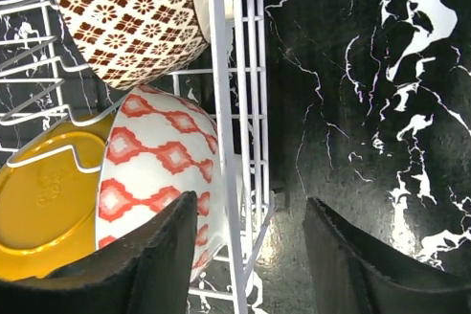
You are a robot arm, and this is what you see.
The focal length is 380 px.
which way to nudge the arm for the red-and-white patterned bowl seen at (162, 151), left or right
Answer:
Left.
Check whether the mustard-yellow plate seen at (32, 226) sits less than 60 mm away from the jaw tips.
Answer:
No.
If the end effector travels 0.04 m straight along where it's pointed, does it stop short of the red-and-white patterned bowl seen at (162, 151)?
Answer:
No.
